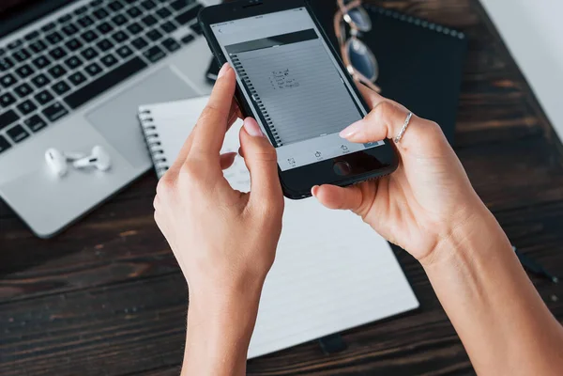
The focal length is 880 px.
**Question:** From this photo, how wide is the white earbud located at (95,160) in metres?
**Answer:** approximately 0.019 meters

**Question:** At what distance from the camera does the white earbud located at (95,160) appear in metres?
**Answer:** approximately 0.717 meters

